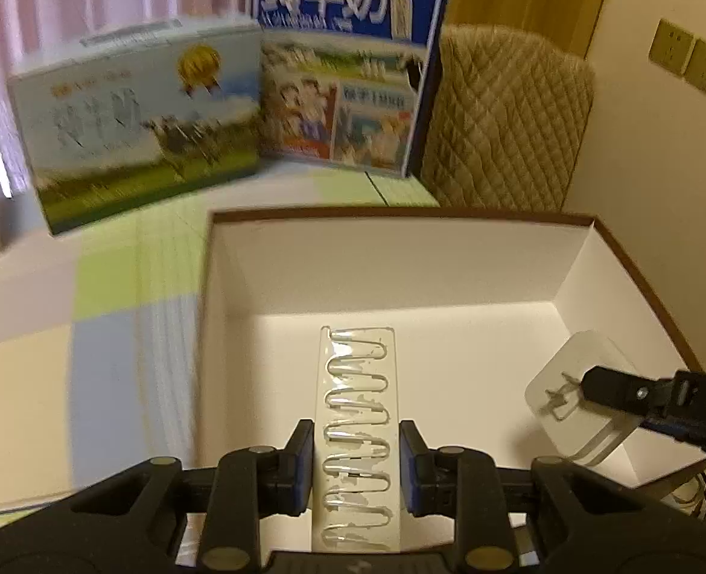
1. Find which of pixel x=113, y=288 and pixel x=225, y=122 lies farther from the camera.
pixel x=225, y=122
2. Give me the direct distance from pixel x=225, y=122 to pixel x=422, y=341. Roughly is fine.
32 cm
3. What's farther from the viewpoint: pixel x=155, y=395 or pixel x=458, y=114?
pixel x=458, y=114
4. is pixel x=422, y=341 closer than 20 cm to the camera
Yes or no?
no
5. Give the depth of pixel x=296, y=282 relative to the camera. Roughly is fine.
37 cm
6. Where along the depth axis is pixel x=416, y=564, counting from the camera? Roughly is fine.
6 cm
7. What's the spatial distance between pixel x=113, y=288 and pixel x=416, y=564? Roughly is fine.
42 cm
